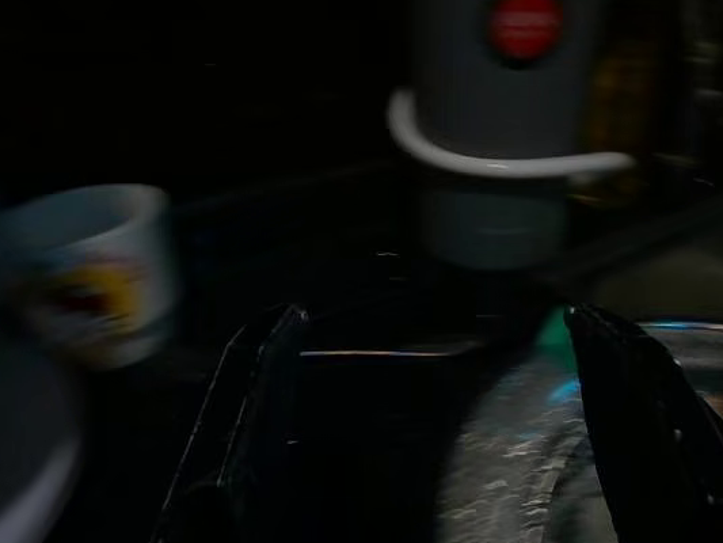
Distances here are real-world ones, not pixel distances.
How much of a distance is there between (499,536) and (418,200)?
0.266 metres

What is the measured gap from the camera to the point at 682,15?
453mm

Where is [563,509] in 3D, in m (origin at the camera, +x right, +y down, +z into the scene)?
(0.055, 0.065, 0.149)

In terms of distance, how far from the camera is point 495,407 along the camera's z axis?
0.171m

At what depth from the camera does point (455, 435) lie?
168 millimetres

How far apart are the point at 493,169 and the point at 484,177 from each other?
0.044 feet

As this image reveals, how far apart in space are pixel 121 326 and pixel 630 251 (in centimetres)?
37.1

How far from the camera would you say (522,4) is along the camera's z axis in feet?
0.931

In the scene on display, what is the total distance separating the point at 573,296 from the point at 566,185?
0.290 ft

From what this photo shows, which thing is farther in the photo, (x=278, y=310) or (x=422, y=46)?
(x=422, y=46)

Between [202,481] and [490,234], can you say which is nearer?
[202,481]

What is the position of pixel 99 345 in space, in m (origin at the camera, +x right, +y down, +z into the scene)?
(-0.136, 0.038, 0.297)

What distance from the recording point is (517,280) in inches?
14.51

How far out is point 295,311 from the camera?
0.344ft

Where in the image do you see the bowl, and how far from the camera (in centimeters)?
(512, 477), 15.4 centimeters

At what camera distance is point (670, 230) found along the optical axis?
458mm

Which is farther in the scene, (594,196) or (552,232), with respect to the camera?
(594,196)

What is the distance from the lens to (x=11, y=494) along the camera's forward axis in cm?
22.0
